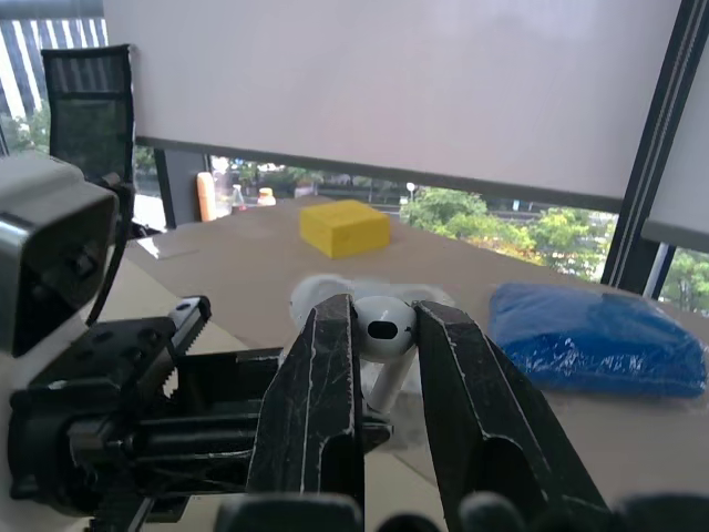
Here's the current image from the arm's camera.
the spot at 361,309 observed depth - 0.095 m.
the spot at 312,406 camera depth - 0.060 m.
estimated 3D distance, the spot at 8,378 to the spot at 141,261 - 0.483 m.
